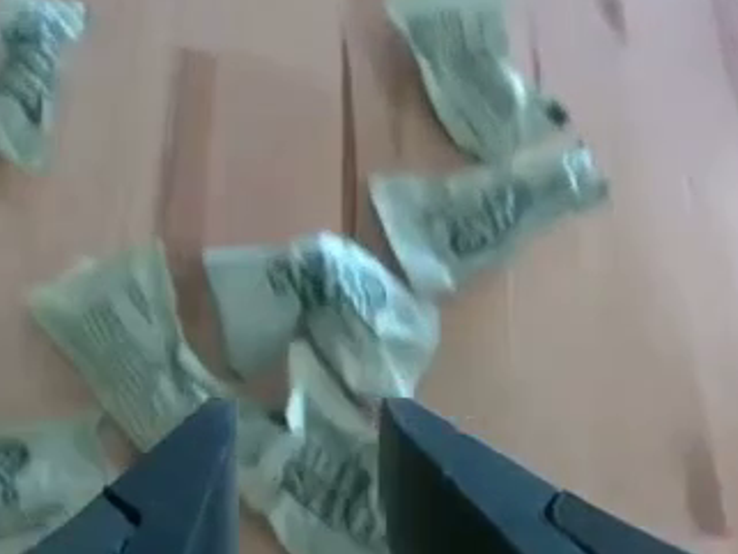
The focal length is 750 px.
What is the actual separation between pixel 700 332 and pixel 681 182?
0.146 ft

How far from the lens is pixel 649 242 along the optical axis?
207 millimetres

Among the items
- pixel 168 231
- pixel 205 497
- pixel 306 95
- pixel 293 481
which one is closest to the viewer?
pixel 205 497

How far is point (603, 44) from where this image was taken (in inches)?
9.26

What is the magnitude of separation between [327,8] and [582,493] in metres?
0.140

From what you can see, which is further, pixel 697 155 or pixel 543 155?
pixel 697 155

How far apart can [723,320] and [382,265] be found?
0.297ft

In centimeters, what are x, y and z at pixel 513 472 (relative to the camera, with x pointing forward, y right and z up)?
(8.4, 1.5, -2.1)

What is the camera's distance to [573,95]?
0.222 m

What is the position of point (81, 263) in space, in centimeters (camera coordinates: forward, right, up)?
(15.5, -6.2, 0.3)

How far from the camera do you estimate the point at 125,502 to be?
0.069 metres

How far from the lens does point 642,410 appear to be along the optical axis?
0.184 m

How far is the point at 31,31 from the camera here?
0.163 metres

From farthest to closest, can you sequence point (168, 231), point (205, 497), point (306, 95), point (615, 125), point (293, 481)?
point (615, 125) → point (306, 95) → point (168, 231) → point (293, 481) → point (205, 497)

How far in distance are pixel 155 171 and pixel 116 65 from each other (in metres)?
0.032

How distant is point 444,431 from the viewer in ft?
0.316

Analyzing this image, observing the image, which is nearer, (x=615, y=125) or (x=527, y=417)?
(x=527, y=417)

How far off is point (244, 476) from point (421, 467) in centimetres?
5.9

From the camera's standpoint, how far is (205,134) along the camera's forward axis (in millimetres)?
179

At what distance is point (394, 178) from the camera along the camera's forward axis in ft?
0.616

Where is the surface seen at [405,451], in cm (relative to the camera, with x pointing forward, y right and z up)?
(9.4, 0.4, -2.2)

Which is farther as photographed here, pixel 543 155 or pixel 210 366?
pixel 543 155

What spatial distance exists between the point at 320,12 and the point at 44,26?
0.075 metres
